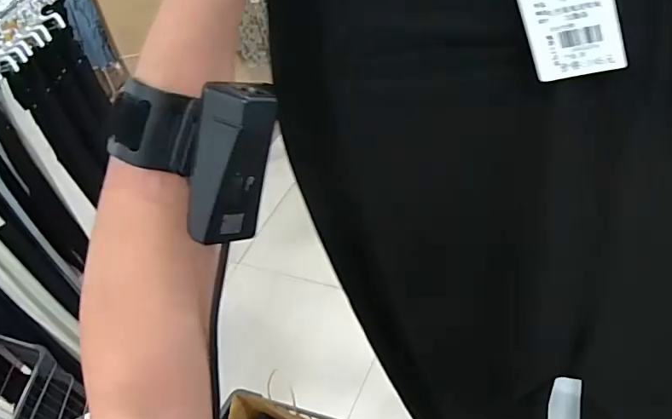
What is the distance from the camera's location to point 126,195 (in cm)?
23.8

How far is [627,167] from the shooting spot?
26.7 centimetres

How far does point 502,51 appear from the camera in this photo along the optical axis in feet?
0.826

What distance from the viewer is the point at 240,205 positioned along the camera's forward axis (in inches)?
8.93

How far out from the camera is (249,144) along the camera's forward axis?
213 mm

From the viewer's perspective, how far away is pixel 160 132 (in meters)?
0.229

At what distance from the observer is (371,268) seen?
0.389m
